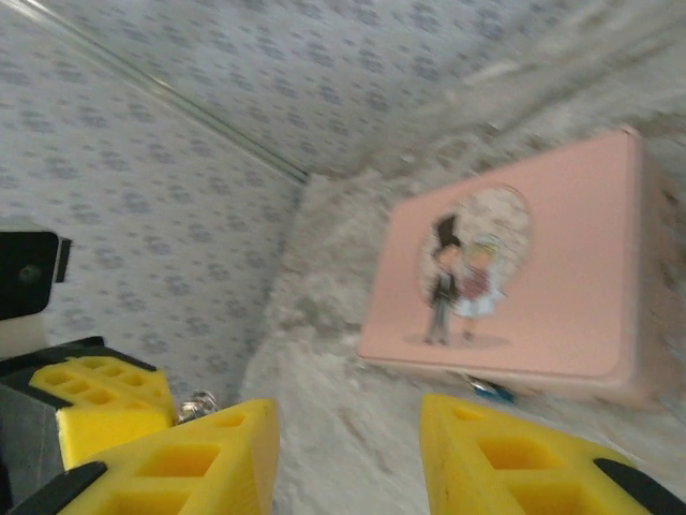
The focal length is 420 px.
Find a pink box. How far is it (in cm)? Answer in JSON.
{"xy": [557, 323], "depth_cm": 26.4}
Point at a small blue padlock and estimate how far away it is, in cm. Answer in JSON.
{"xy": [488, 388], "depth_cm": 33.0}
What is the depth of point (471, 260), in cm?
34.4
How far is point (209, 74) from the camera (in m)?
0.797
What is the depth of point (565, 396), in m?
0.316
